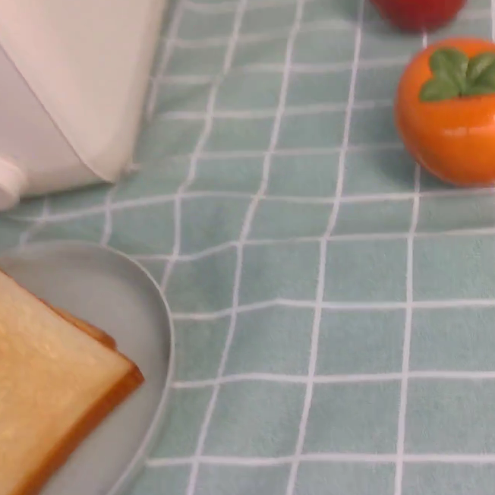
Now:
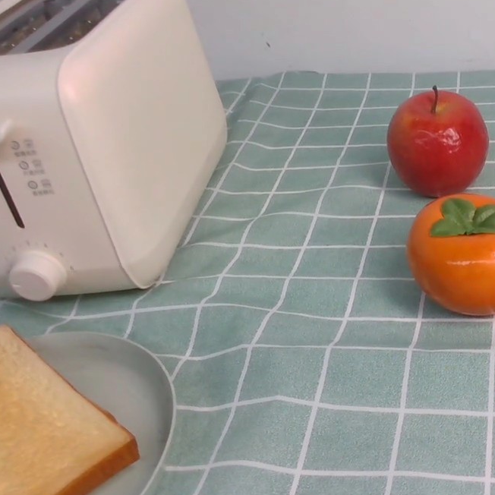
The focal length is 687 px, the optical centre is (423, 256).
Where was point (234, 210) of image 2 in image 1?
[196, 66]
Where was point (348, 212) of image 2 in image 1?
[324, 59]
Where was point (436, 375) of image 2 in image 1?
[441, 261]
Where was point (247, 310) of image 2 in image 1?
[229, 199]
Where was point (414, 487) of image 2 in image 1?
[430, 388]
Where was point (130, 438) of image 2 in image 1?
[131, 365]
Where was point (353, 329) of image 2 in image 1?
[347, 213]
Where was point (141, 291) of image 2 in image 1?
[111, 184]
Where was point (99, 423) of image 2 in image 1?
[94, 351]
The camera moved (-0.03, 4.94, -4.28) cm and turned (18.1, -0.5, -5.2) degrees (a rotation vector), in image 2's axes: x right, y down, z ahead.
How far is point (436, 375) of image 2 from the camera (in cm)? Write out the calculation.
Same point in image 1: (441, 261)
Lens distortion: small
With the camera's turn undone = (441, 261) rotated by (-18.1, 0.5, 5.2) degrees = (437, 488)
Disparity in y = 488 - 375 = 113 px
Pixels from centre = 488 - 256 = 232 px
Depth = (focal length × move down - pixels from centre × move ahead) / disparity = (687 × 4.94 - 232 × (-4.28)) / 113 = (3393.78 - (-992.96)) / 113 = 4386.74 / 113 = 38.8 cm
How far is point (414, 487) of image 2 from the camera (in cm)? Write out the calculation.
Same point in image 1: (430, 388)
Lens distortion: small
With the camera's turn undone = (430, 388) rotated by (-18.1, 0.5, 5.2) degrees = (413, 637)
Disparity in y = 637 - 487 = 150 px
Pixels from centre = 637 - 256 = 381 px
Depth = (focal length × move down - pixels from centre × move ahead) / disparity = (687 × 4.94 - 381 × (-4.28)) / 150 = (3393.78 - (-1630.68)) / 150 = 5024.46 / 150 = 33.5 cm
